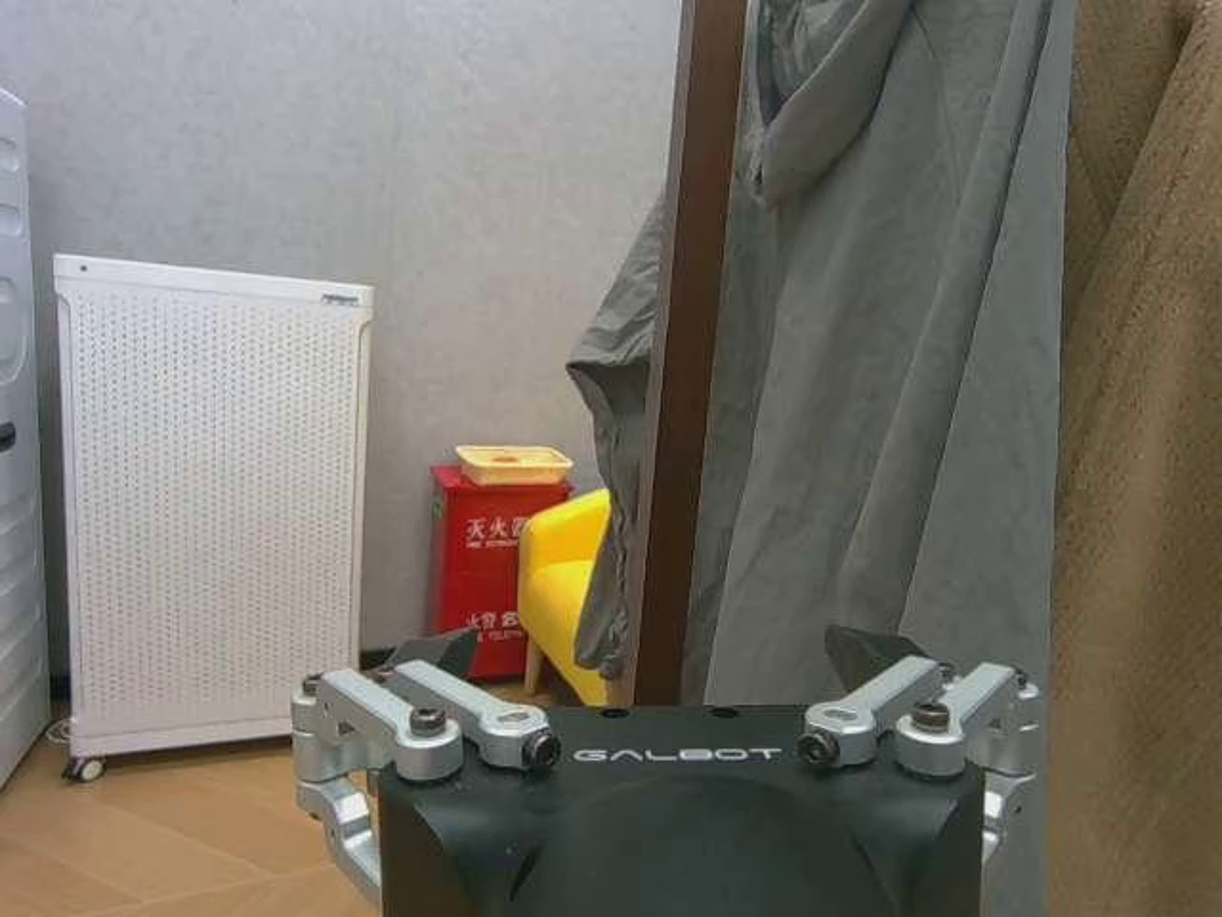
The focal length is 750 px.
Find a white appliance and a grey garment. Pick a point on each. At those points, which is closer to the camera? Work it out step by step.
White appliance: at (214, 383), depth ≈ 141.9 cm
Grey garment: at (944, 405), depth ≈ 34.5 cm
Depths: 34.5 < 141.9
Closer to the camera: grey garment
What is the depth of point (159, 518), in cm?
141.7
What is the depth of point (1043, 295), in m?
0.317
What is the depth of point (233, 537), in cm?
148.2
